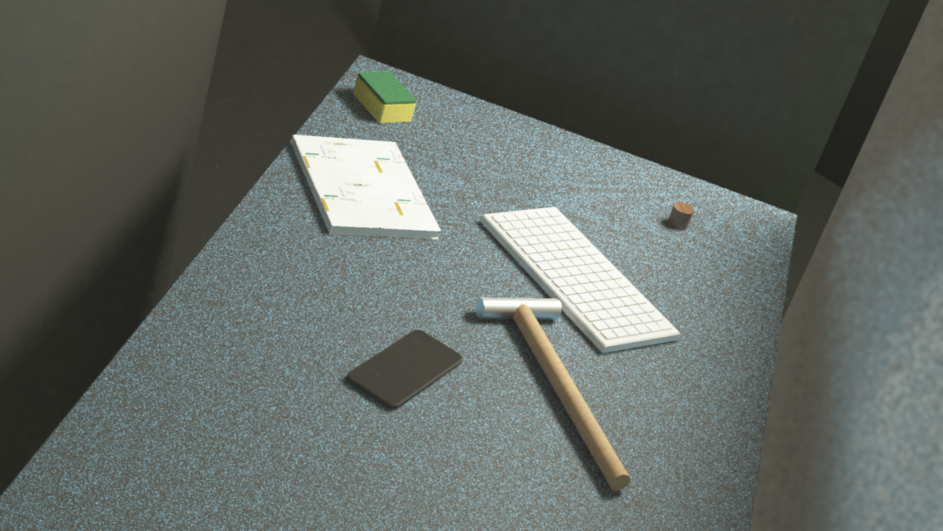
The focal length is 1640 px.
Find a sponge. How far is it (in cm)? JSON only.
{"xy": [384, 96], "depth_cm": 242.8}
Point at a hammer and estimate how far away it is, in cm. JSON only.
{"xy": [557, 375], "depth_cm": 198.2}
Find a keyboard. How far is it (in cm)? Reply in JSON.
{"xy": [580, 279], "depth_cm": 219.1}
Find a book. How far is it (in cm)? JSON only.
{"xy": [364, 188], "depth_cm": 224.2}
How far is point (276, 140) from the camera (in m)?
4.164
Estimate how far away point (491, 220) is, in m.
2.262
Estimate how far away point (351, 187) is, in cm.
223.4
